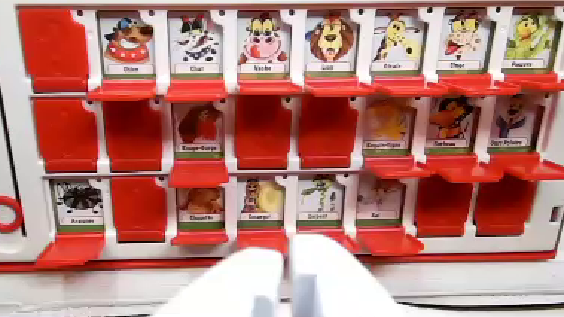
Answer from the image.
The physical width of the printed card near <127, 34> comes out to 24 millimetres.
